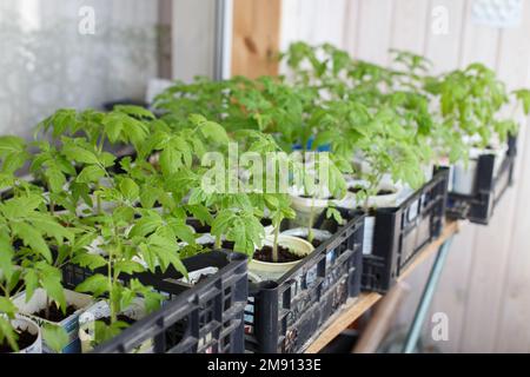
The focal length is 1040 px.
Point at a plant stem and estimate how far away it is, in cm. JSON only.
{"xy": [111, 288], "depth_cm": 139.0}
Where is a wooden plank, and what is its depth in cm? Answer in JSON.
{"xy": [372, 297], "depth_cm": 184.9}
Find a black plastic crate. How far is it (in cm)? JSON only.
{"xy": [186, 310], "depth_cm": 132.6}
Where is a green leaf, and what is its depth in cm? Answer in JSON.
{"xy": [32, 239], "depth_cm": 130.5}
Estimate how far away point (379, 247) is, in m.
1.841
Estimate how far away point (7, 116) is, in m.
2.095
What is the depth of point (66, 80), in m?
2.262
